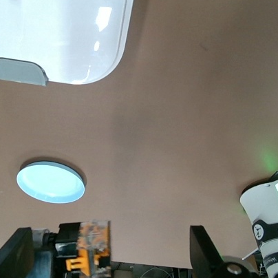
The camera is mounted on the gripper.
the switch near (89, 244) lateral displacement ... left 0.7in
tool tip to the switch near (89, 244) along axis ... 0.9in
